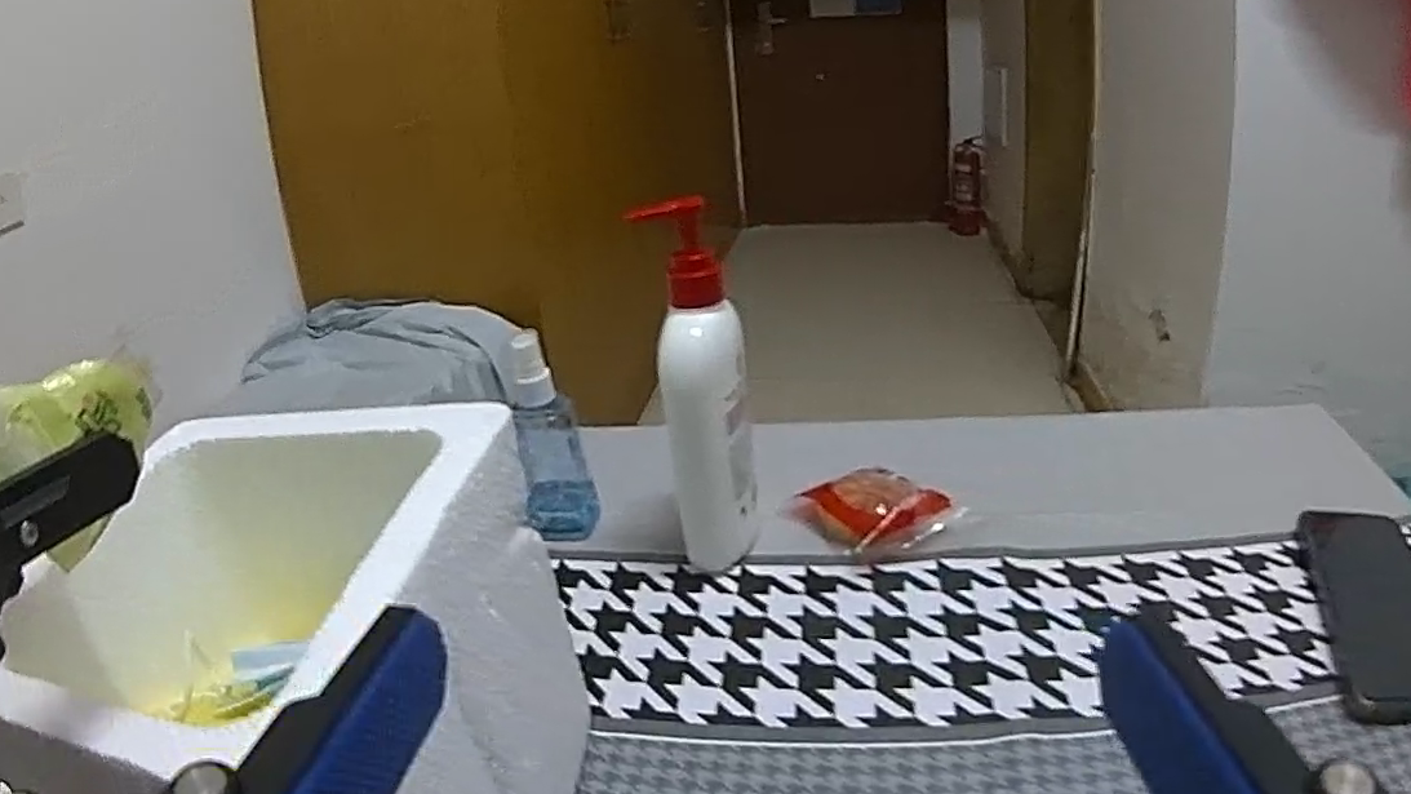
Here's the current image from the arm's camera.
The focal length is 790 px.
After the small red packet @ 873,513 and the black phone trade places, the black phone ends up on which side of where it started in the image, left or right?
A: right
B: left
Answer:
B
Which direction word would guide someone correctly about where the black phone is relative to the small red packet @ 873,513, left or right?
A: right
B: left
Answer:
A
If a printer prints this photo starting from its bottom edge, which of the small red packet @ 873,513 or the black phone gets printed first?
A: the black phone
B: the small red packet
Answer:
A
Treating the picture as a map oriented with north at the top, which is further south: the black phone or the small red packet @ 873,513?
A: the small red packet
B: the black phone
Answer:
B
